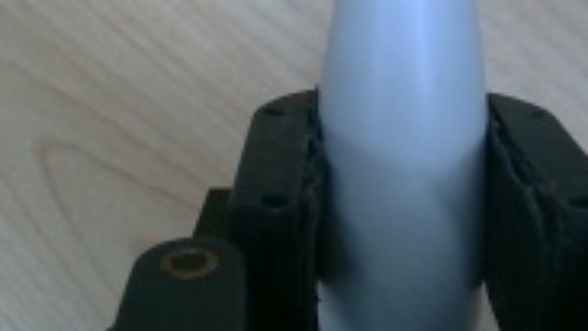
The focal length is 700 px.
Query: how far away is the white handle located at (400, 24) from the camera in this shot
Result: The camera is separated from the white handle located at (400, 24) by 82 millimeters.
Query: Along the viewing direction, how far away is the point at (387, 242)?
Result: The point at (387, 242) lies at roughly 89 millimeters from the camera.
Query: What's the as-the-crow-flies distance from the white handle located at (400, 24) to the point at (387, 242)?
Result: A straight line from the white handle located at (400, 24) to the point at (387, 242) would be 27 millimeters long.
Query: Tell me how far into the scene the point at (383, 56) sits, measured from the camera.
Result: The point at (383, 56) appears at a camera distance of 84 millimeters.
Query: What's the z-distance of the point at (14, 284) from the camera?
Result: Judging by eye, the point at (14, 284) is 150 millimeters from the camera.
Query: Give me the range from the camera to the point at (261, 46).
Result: Looking through the camera, the point at (261, 46) is about 145 millimeters away.
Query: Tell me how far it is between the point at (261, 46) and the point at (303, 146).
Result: The point at (261, 46) and the point at (303, 146) sit about 62 millimeters from each other.
